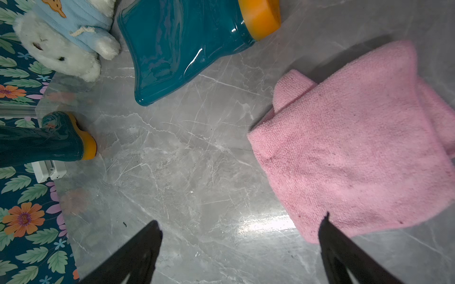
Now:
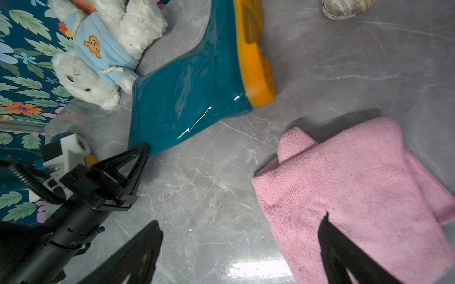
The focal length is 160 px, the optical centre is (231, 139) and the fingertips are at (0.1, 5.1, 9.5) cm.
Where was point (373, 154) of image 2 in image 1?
[381, 88]
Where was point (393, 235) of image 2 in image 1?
[397, 173]
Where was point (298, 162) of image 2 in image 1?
[295, 107]
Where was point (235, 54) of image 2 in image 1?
out of view
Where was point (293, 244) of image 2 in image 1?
[292, 193]
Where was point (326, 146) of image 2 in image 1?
[327, 84]
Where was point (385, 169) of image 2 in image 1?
[393, 105]
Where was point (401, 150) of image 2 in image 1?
[414, 79]
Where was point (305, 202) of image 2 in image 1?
[304, 150]
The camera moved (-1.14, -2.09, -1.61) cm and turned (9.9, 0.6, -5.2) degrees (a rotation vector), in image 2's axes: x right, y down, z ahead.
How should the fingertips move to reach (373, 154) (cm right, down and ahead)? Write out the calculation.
Match in image 1: (381, 88)
Lens distortion: small, but non-square pixels can throw off triangulation
Depth ≈ 17.3 cm
Right of the camera = (x − centre x) × depth ÷ focal length = (373 − 231) × 17.3 ÷ 160 = 15.4 cm
Down from the camera = (y − centre y) × depth ÷ focal length = (154 − 139) × 17.3 ÷ 160 = 1.6 cm
Offset = (right, down, depth) − fingertips = (15.4, 1.6, 17.3) − (0.1, 5.1, 9.5) = (15.3, -3.5, 7.8) cm
Between the fingers? no
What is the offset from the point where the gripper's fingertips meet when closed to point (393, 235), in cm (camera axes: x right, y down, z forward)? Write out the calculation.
Match in image 1: (397, 173)
Lens distortion: small, but non-square pixels can throw off triangulation
Depth ≈ 16.6 cm
Right of the camera ≈ 16.8 cm
Down from the camera ≈ 9.4 cm
Offset = (right, down, depth) − fingertips = (16.8, 9.4, 16.6) − (0.1, 5.1, 9.5) = (16.7, 4.3, 7.1) cm
Between the fingers? no
